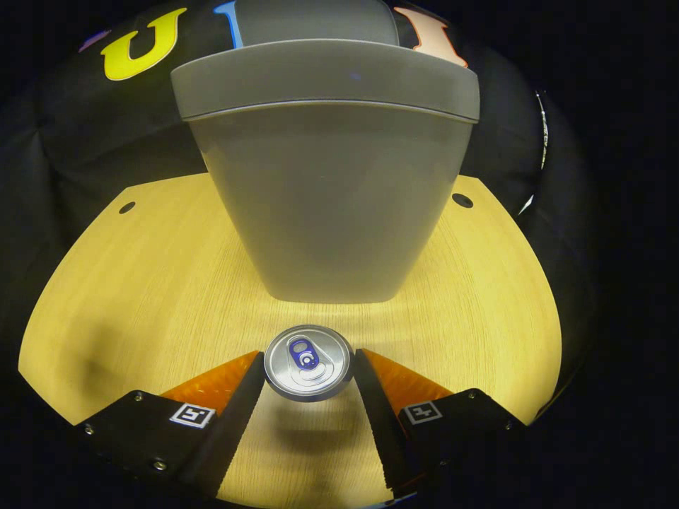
Query: Estimate how far the desk at pixel <146, 297> lies from the bin at pixel <326, 191> in the physical scene. Measure in cm. Digits only.
Result: 31.8
Query: Depth reading at the pop can at pixel <308, 362> (cm)? Digits only.
Result: 11.5
Query: What is the depth value of the desk at pixel <146, 297> (cm)? Digits only.
Result: 24.1
Query: How far away does the bin at pixel <326, 191> sit from the point where this was shot (cm)? Digits only.
Result: 14.1
Query: Depth estimate for the spot at <149, 256>, please. Measure in cm. Digits only.
Result: 29.6
Query: Straight-line distance, the spot at <438, 121> to the pop can at pixel <308, 362> (cm)? Digits only.
Result: 17.4
Query: Is the spot at <486, 197> more distant from the camera than 86 cm?
Result: no
Query: Is the spot at <367, 428> farther from the camera than the spot at <172, 315>?
Result: no
